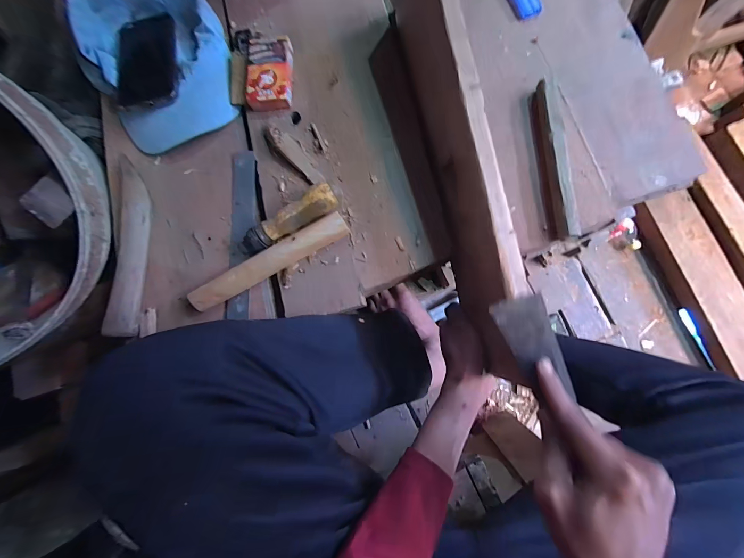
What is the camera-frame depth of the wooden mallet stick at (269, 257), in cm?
38.9
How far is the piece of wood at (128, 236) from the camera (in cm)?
40.7
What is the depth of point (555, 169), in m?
0.358
